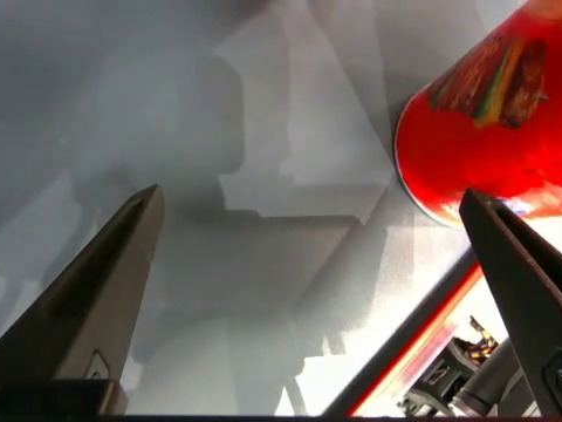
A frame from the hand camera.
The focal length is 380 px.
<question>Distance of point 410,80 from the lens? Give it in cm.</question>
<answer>approx. 17.2 cm</answer>
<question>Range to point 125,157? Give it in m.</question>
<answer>approx. 0.152 m</answer>
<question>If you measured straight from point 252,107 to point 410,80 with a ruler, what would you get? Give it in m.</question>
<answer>approx. 0.073 m</answer>
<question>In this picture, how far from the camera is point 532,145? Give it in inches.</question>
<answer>approx. 3.9 in</answer>
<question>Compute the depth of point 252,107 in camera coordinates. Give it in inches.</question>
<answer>approx. 6.3 in</answer>
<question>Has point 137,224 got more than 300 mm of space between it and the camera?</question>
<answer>no</answer>
